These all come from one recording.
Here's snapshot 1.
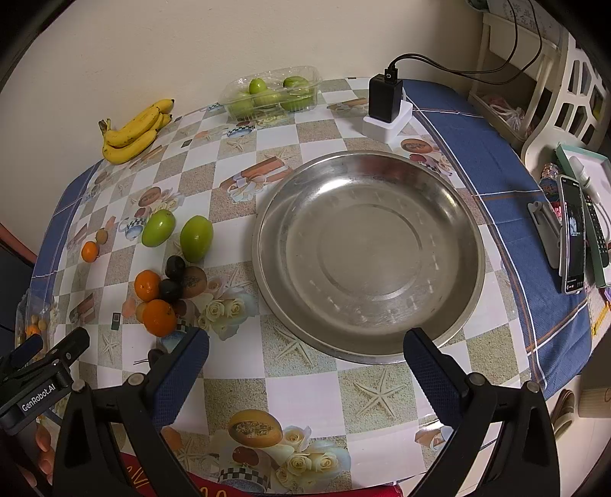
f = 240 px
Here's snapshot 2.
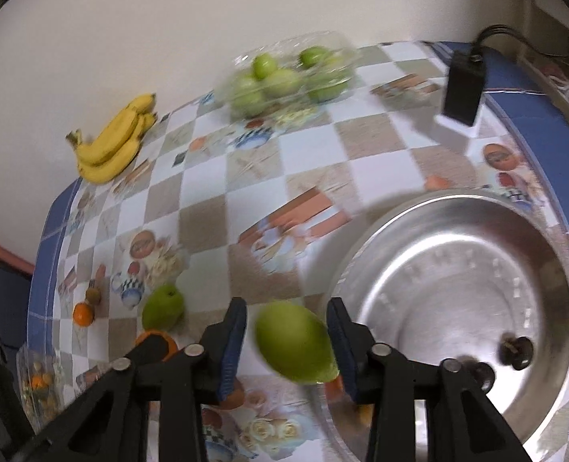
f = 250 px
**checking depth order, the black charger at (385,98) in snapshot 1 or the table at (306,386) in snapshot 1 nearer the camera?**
The table is closer to the camera.

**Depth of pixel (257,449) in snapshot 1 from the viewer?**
Somewhere near 16.6 cm.

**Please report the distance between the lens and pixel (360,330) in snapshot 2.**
The camera is 8.6 cm from pixel (360,330) in snapshot 2.

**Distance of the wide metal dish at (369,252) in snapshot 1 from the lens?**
It's roughly 24.0 cm from the lens.

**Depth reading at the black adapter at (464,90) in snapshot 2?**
About 14.8 cm from the camera.

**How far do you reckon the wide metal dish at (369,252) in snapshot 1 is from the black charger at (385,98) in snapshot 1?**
Around 22.1 cm.

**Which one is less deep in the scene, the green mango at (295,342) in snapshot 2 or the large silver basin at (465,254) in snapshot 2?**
The green mango is closer.

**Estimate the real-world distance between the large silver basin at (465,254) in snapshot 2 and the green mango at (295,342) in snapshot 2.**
Roughly 16.1 cm in a straight line.

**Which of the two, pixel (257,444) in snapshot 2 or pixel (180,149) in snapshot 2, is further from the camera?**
Pixel (180,149) in snapshot 2 is further.

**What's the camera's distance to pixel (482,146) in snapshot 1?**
Approximately 29.4 cm.

